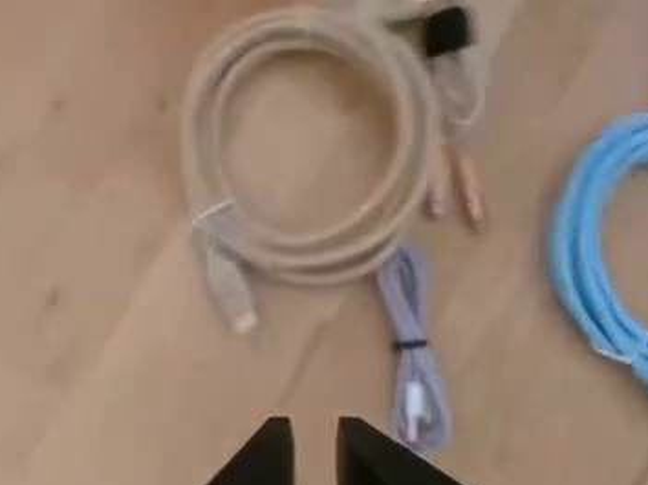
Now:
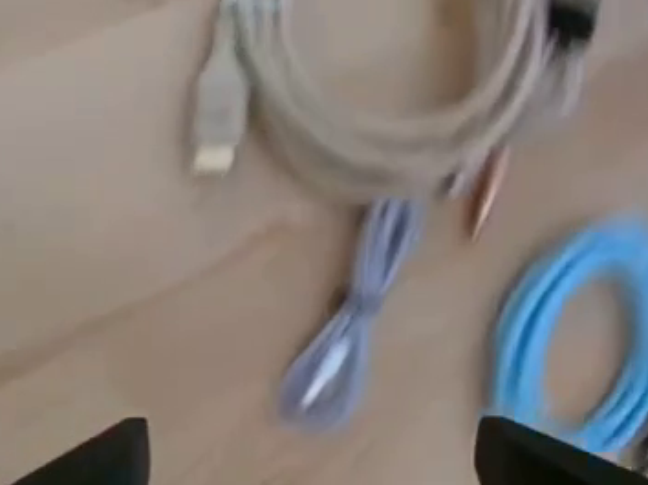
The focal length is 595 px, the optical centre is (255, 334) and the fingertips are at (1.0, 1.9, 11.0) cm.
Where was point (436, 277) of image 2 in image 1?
[469, 275]
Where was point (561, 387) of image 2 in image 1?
out of view
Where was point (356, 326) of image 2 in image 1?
[416, 361]
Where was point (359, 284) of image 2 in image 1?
[401, 334]
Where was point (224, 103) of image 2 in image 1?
[229, 288]
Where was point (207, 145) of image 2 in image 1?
[236, 316]
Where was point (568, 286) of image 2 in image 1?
[592, 209]
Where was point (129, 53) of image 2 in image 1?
[158, 297]
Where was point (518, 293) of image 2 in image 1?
[552, 242]
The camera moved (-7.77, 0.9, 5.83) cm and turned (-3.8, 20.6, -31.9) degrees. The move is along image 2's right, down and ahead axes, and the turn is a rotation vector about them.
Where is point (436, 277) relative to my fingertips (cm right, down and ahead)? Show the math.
Match in image 1: (469, 275)
Lens distortion: small
With the camera's turn undone = (469, 275) rotated by (3.8, -20.6, 31.9) degrees = (266, 300)
Disparity in x = 266 − 436 = -170 px
Pixels from centre = 266 − 255 = 11 px
Depth = (focal length × move right − pixels from centre × move ahead) / disparity = (595 × (-7.77) − 11 × 5.83) / (-170) = (-4623.15 − 64.13) / (-170) = -4687.28 / (-170) = 27.6 cm
Right of the camera = (x − centre x) × depth / focal length = (436 − 255) × 27.6 / 595 = 8.4 cm
Down from the camera = (y − centre y) × depth / focal length = (277 − 334) × 27.6 / 595 = -2.6 cm
Offset = (right, down, depth) − fingertips = (8.4, -2.6, 27.6) − (1.0, 1.9, 11.0) = (7.4, -4.5, 16.6) cm
Between the fingers? no
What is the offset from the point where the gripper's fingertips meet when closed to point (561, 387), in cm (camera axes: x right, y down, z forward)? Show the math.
Match in image 1: out of view, so can't triangulate
Estimated depth ≈ 32.4 cm
Right of the camera = (x − centre x) × depth / focal length = (561 − 255) × 32.4 / 595 = 16.7 cm
Down from the camera = (y − centre y) × depth / focal length = (387 − 334) × 32.4 / 595 = 2.9 cm
Offset = (right, down, depth) − fingertips = (16.7, 2.9, 32.4) − (1.0, 1.9, 11.0) = (15.7, 1.0, 21.4) cm
Between the fingers? no
